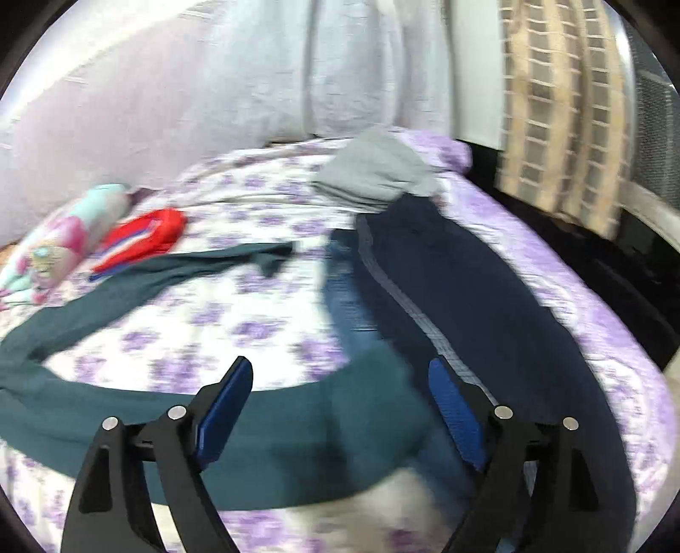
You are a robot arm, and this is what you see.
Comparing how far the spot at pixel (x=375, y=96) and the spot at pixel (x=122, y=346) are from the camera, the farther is the spot at pixel (x=375, y=96).
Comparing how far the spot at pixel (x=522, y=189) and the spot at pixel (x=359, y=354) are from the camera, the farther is the spot at pixel (x=522, y=189).
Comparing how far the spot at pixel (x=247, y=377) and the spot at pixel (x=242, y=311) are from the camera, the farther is the spot at pixel (x=242, y=311).
